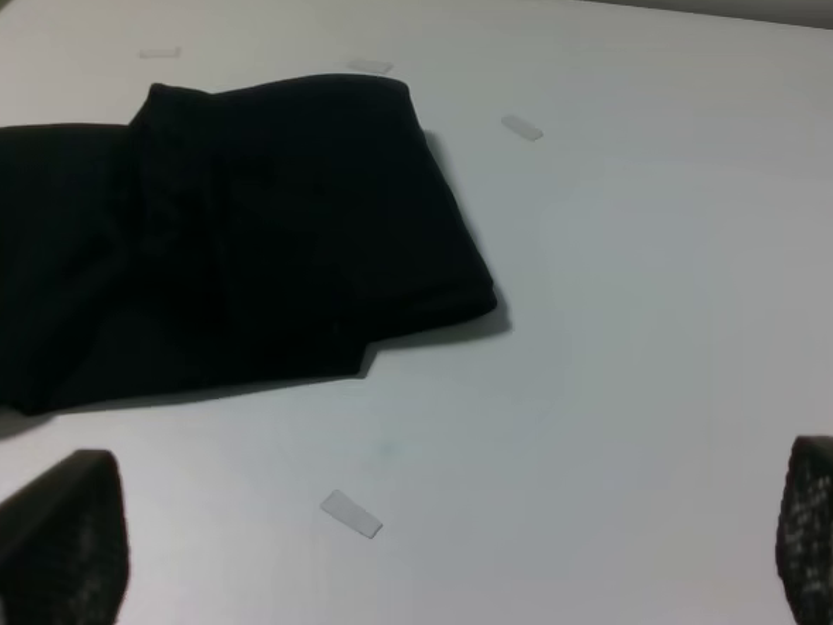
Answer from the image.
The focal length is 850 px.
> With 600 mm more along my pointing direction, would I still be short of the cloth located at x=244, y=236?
no
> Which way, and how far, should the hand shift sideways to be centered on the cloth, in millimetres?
left 99 mm
